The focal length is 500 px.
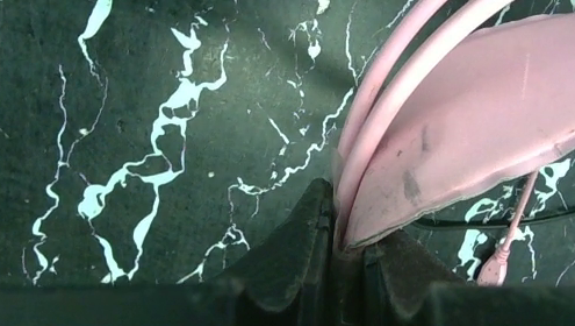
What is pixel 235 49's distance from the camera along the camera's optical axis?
9.13 inches

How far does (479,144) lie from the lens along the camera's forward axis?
9.6cm

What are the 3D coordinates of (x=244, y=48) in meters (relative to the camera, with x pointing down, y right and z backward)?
(-0.052, -0.019, -0.232)

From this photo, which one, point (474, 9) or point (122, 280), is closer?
point (474, 9)

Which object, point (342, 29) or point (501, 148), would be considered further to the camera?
point (342, 29)

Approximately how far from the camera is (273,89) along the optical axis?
24.3 cm

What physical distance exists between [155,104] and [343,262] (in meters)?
0.163

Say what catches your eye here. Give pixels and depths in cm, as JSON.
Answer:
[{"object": "pink headband", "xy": [568, 76], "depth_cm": 9.6}]

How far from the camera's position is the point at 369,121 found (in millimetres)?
109

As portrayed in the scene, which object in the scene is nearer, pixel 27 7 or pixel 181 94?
pixel 27 7

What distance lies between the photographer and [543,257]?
0.330 m

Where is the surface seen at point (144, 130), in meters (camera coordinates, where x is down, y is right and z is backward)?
(-0.015, -0.066, -0.246)

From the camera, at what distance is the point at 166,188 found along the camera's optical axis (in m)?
0.263

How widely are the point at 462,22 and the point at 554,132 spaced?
0.029 m

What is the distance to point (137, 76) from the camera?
232mm

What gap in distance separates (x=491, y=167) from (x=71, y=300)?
7.9 centimetres

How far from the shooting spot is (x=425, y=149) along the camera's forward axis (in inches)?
3.95

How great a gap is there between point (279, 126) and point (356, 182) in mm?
147
